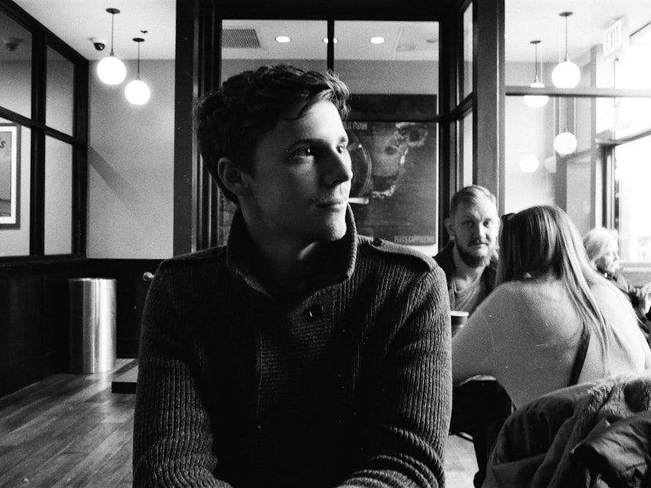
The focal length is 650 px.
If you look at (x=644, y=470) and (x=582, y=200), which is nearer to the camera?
(x=644, y=470)

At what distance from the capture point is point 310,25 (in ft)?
16.8

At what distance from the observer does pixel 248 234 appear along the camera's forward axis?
115 centimetres

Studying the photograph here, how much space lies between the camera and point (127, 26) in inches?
239

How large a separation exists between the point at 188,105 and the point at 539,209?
11.1 feet

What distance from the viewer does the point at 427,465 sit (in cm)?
97

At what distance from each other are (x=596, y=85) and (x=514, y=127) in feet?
2.50

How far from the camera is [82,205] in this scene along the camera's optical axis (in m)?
7.08

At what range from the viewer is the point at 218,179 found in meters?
1.16

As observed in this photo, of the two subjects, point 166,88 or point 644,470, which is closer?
point 644,470

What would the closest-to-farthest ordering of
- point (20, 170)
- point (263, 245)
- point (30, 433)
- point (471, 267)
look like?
point (263, 245), point (471, 267), point (30, 433), point (20, 170)

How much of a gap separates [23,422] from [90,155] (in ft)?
11.8

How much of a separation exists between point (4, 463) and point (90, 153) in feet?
14.3

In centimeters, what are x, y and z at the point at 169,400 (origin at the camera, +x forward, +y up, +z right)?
(102, -24, -24)

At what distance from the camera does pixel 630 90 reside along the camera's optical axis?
194 inches

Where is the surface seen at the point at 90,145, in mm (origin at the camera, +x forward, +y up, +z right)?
(7169, 1080, -2564)

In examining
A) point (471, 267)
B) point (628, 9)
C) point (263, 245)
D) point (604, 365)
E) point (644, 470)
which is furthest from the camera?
point (628, 9)

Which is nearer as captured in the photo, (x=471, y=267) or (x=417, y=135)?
(x=471, y=267)

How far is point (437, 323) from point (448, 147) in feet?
14.2

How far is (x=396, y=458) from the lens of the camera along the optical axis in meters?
0.96

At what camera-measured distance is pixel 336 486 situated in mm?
1018

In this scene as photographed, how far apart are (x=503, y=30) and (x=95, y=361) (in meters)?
4.64

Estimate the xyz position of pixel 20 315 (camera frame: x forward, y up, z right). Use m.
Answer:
(5.56, -0.60, -2.58)
